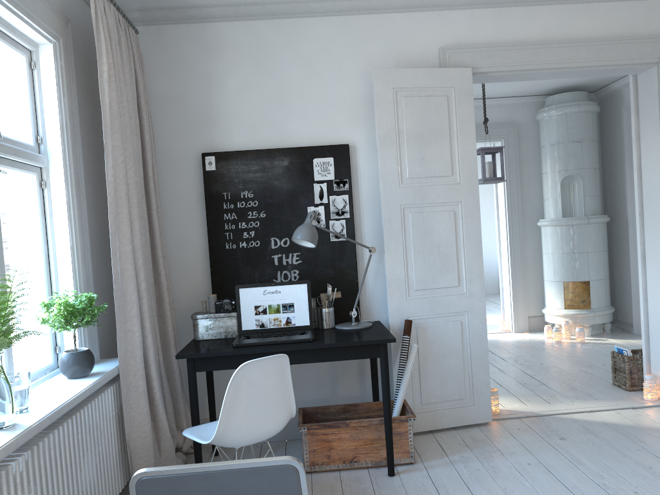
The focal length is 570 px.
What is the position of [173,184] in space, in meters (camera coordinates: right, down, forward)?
(-1.02, -0.48, 3.71)

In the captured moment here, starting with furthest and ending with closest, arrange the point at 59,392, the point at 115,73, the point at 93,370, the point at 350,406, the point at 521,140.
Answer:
the point at 521,140
the point at 350,406
the point at 115,73
the point at 93,370
the point at 59,392

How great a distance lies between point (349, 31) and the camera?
373cm

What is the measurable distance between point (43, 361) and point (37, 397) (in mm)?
446

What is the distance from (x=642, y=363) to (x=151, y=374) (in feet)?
11.7

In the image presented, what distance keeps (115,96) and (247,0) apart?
3.86 feet

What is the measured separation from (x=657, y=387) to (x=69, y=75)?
168 inches

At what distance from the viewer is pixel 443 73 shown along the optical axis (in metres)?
3.66

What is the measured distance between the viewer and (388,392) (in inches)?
121

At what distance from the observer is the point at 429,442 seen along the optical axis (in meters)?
3.56

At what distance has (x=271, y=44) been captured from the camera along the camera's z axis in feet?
12.2

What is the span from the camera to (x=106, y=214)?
133 inches

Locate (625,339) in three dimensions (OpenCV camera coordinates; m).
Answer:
(3.15, 0.87, 6.10)

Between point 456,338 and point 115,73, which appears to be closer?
point 115,73

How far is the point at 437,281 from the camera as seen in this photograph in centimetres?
369

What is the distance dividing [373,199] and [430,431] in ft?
5.16

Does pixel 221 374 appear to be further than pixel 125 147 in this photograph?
Yes

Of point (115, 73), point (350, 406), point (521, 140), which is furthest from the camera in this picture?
point (521, 140)

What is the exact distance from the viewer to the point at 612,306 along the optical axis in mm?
6588

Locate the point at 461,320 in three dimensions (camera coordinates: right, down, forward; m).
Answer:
(0.86, 0.41, 3.74)

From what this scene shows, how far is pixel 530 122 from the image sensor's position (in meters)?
6.87

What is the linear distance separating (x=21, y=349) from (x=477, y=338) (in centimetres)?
264

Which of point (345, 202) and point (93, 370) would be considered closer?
point (93, 370)
